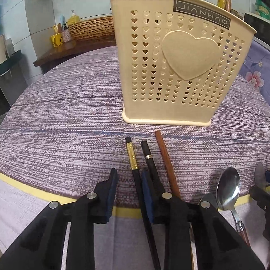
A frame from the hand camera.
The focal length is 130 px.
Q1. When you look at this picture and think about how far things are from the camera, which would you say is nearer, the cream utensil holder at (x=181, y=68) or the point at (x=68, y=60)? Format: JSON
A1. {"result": "cream utensil holder at (x=181, y=68)"}

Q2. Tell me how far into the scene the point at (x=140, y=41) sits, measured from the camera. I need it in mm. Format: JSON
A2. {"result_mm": 83}

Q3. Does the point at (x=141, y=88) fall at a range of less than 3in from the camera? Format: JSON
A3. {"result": false}

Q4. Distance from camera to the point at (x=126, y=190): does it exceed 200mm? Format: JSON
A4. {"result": false}

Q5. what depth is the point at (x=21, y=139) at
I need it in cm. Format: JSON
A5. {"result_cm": 15.1}

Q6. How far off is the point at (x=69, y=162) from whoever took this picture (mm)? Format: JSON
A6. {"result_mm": 133}

